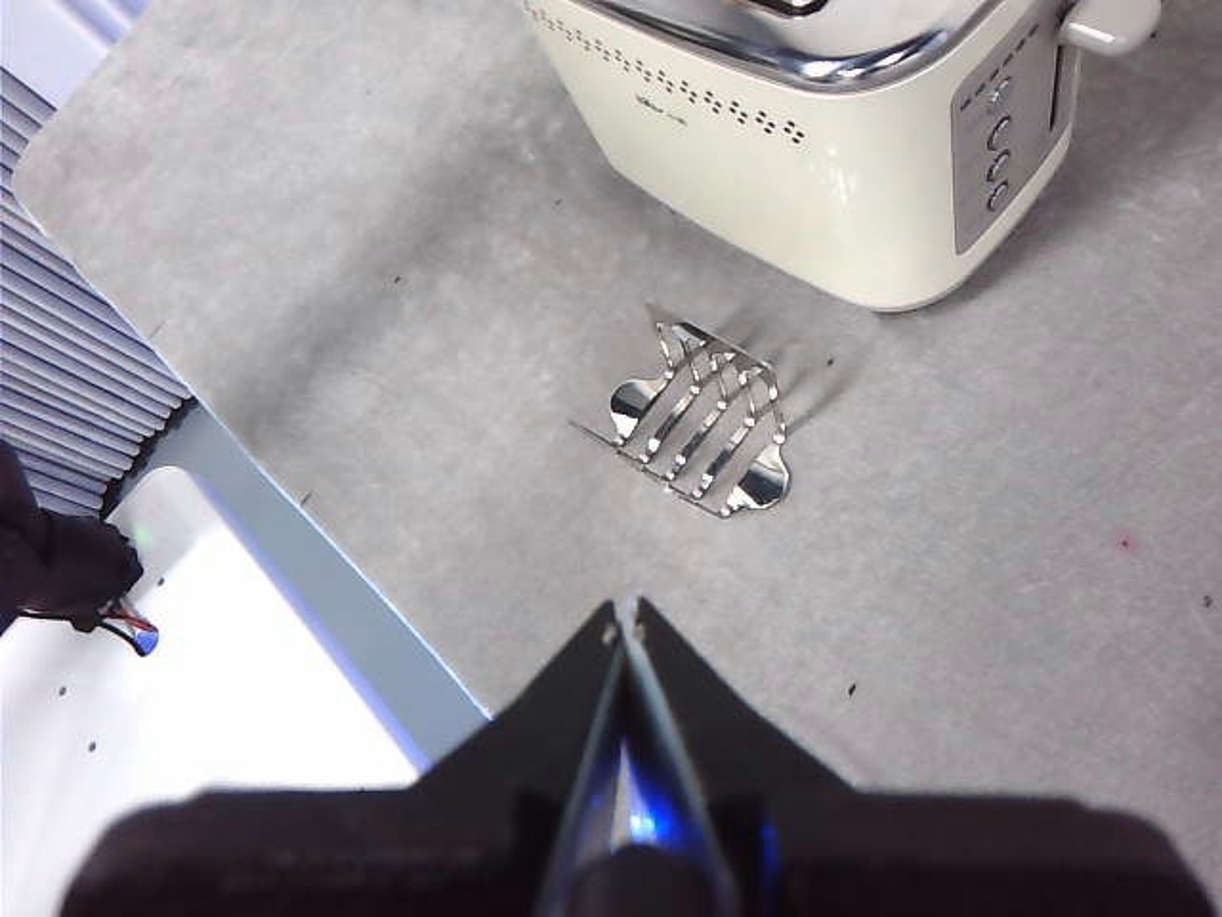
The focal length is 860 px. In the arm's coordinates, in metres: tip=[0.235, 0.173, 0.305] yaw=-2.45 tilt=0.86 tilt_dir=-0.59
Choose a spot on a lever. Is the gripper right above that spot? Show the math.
Lever: pixel (1114, 39)
Spot straight below the gripper: (825, 800)
Error right in the picture ≈ 0.136 m
Error up in the picture ≈ 0.241 m
Picture right, in the arm's axes = (cos(yaw), sin(yaw)) = (cos(-2.45), sin(-2.45)) = (-0.770, -0.638)
Picture up, in the arm's axes = (-sin(yaw), cos(yaw)) = (0.638, -0.770)
Move = error right × picture right + error up × picture up = 0.136 × (-0.770, -0.638) + 0.241 × (0.638, -0.770) = (0.049, -0.272) m
Goal = tip + move = (0.235, 0.173) + (0.049, -0.272) = (0.284, -0.099) m
Distance to move = √(0.049² + (-0.272)²) = 0.276 m
Lined up (within 0.02 m)? 0.276 ≥ 0.02, so no
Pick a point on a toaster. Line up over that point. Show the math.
Toaster: pixel (867, 144)
Spot straight below the gripper: (825, 800)
Error right in the picture ≈ 0.048 m
Error up in the picture ≈ 0.211 m
Picture right, in the arm's axes = (cos(yaw), sin(yaw)) = (cos(-2.45), sin(-2.45)) = (-0.770, -0.638)
Picture up, in the arm's axes = (-sin(yaw), cos(yaw)) = (0.638, -0.770)
Move = error right × picture right + error up × picture up = 0.048 × (-0.770, -0.638) + 0.211 × (0.638, -0.770) = (0.098, -0.193) m
Goal = tip + move = (0.235, 0.173) + (0.098, -0.193) = (0.333, -0.020) m
Distance to move = √(0.098² + (-0.193)²) = 0.216 m
Lined up before moving (within 0.02 m)? 0.216 ≥ 0.02, so no
